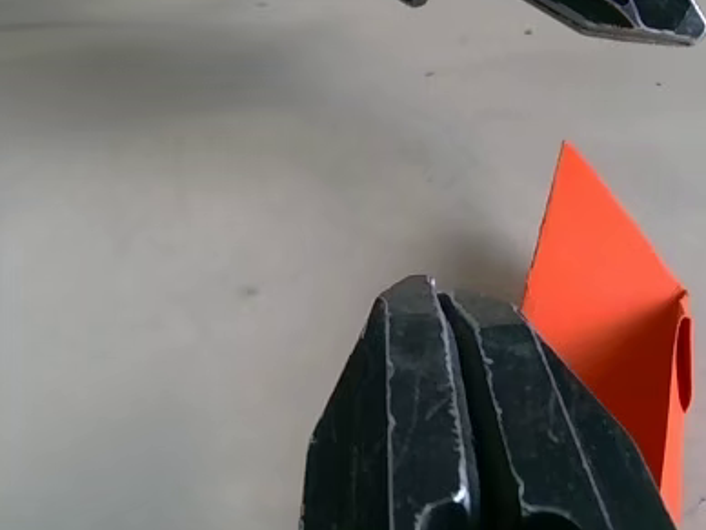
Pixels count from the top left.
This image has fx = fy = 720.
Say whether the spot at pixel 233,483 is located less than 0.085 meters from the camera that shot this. no
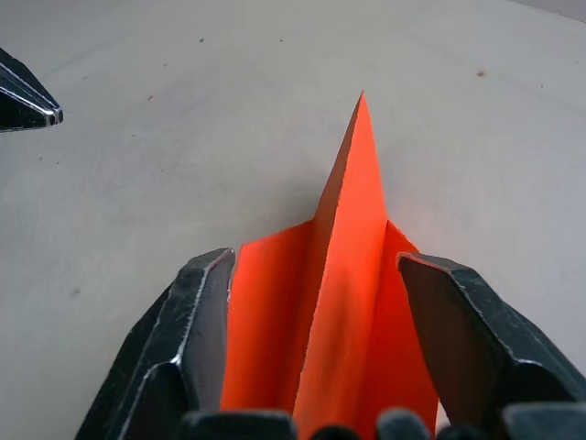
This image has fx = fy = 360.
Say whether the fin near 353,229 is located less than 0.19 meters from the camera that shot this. yes
